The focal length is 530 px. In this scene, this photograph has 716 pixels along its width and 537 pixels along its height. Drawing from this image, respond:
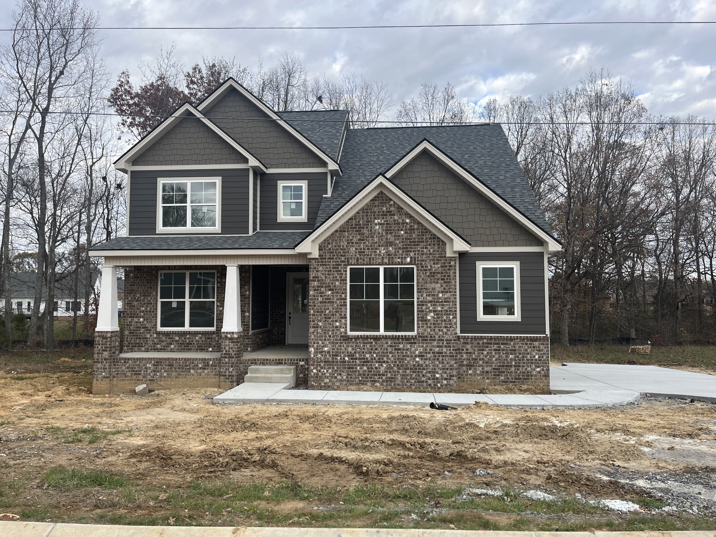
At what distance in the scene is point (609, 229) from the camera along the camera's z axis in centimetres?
2617

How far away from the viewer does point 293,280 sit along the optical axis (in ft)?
52.6

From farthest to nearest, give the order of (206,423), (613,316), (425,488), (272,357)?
(613,316)
(272,357)
(206,423)
(425,488)

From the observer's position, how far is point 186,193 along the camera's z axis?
48.2 ft

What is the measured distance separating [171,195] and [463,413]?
980 centimetres

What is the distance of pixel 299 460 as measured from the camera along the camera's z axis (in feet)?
22.7

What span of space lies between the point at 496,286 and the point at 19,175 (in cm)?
2389

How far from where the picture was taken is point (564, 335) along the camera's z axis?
84.8 feet

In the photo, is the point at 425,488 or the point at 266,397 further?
the point at 266,397

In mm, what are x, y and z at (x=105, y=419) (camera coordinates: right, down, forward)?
(-4660, 2777, 9828)

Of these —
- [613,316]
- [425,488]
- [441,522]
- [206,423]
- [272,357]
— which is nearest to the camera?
[441,522]

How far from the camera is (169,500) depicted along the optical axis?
5.39 m

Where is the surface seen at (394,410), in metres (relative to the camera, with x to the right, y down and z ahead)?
(0.69, 2.74, 10.23)

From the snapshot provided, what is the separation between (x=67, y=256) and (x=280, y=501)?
29.3 metres

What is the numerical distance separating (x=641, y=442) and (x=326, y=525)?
562 centimetres

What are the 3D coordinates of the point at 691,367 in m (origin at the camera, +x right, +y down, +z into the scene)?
(12.09, 3.59, 19.30)

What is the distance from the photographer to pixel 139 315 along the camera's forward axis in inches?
578

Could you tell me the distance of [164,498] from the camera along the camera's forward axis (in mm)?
5438

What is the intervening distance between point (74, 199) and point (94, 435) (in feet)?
78.3

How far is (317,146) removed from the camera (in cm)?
1523

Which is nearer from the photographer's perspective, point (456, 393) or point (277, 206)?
point (456, 393)

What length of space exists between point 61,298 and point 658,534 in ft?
160

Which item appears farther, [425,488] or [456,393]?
[456,393]
